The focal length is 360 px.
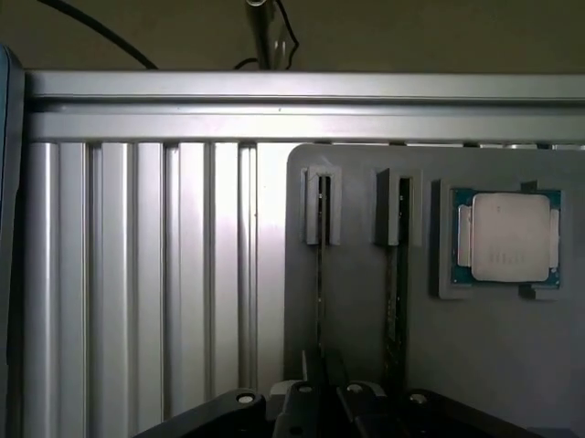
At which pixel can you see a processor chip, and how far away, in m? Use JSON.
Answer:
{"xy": [509, 237], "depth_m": 0.170}

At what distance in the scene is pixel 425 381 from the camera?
0.18 meters

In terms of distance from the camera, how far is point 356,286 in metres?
0.18

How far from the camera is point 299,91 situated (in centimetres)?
18.9

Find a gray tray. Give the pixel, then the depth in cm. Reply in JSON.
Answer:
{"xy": [356, 302], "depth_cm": 18.2}

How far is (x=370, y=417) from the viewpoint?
0.290 ft

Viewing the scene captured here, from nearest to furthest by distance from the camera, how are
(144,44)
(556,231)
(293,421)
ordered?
(293,421) < (556,231) < (144,44)

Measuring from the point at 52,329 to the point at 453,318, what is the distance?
0.681 feet

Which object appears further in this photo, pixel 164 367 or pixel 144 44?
pixel 144 44

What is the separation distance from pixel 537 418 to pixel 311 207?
0.526 feet

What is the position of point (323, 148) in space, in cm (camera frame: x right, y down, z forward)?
(1.6, -3.8, 18.4)

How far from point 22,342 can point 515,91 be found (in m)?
0.29

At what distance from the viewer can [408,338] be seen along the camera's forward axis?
0.17 meters

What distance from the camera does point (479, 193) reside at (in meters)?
0.17

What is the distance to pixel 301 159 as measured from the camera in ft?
0.60

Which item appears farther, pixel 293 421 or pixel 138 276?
pixel 138 276

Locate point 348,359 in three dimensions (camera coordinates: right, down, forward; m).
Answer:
(0.029, 0.069, 0.181)

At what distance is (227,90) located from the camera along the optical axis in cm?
18.8

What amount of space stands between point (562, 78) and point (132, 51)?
1.145 feet
